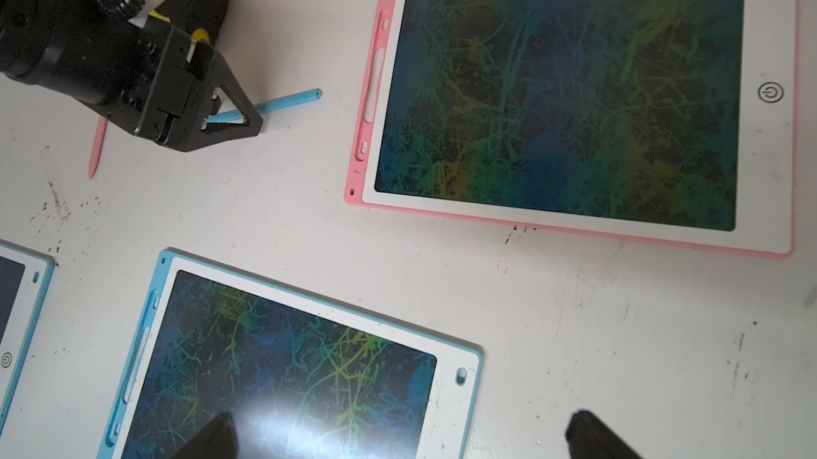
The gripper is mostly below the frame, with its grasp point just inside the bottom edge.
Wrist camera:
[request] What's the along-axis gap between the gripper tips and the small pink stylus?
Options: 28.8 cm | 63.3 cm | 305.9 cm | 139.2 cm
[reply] 28.8 cm
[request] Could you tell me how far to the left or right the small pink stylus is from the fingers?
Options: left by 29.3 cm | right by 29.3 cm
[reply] left by 29.3 cm
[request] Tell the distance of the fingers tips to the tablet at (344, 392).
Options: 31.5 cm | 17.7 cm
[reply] 17.7 cm
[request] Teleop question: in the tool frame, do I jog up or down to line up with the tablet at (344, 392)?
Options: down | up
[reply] down
